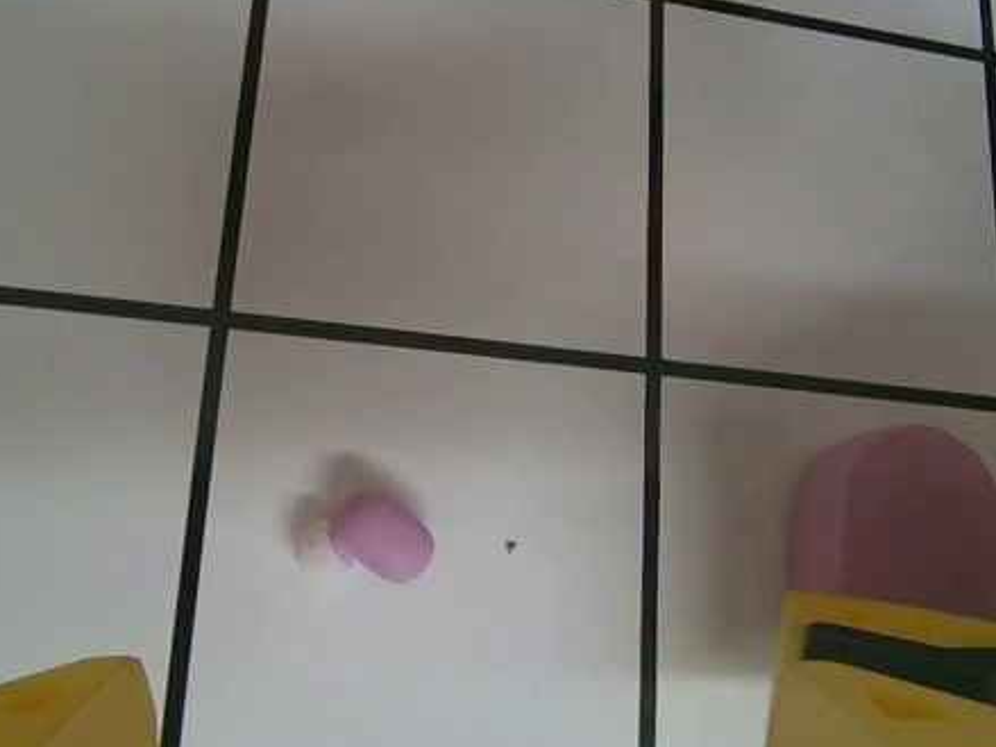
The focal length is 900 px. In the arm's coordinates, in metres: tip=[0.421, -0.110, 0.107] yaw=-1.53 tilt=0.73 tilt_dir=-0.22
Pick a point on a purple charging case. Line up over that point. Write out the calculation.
Purple charging case: pixel (897, 521)
Going straight down, the gripper lands at: (355, 650)
Gap right in the picture ≈ 0.112 m
Gap up in the picture ≈ 0.026 m
Picture right, in the arm's axes = (cos(yaw), sin(yaw)) = (cos(-1.53), sin(-1.53)) = (0.041, -0.999)
Picture up, in the arm's axes = (-sin(yaw), cos(yaw)) = (0.999, 0.041)
Move = gap right × picture right + gap up × picture up = 0.112 × (0.041, -0.999) + 0.026 × (0.999, 0.041) = (0.031, -0.111) m
Target = tip + move = (0.421, -0.110) + (0.031, -0.111) = (0.452, -0.221) m
Length of the move = √(0.031² + (-0.111)²) = 0.115 m
Lined up to begin with (within 0.02 m)? 0.115 ≥ 0.02, so no
